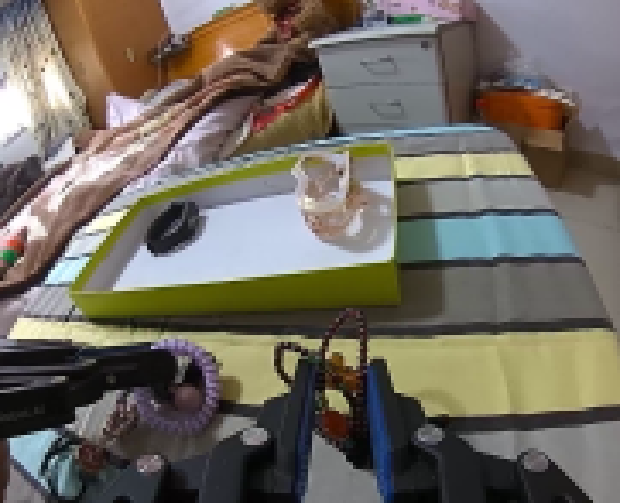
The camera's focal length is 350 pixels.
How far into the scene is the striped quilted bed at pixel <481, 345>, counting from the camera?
Approx. 0.151 meters

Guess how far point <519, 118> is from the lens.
Approx. 0.904 meters

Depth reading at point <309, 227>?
Approx. 0.248 meters

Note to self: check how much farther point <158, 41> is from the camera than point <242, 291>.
Approx. 1.664 meters

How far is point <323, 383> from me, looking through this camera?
Approx. 0.117 meters

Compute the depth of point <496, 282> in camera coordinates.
Approx. 0.177 meters

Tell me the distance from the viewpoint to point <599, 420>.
Approx. 0.098 meters

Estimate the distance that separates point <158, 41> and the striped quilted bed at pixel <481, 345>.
Approx. 2.532 meters

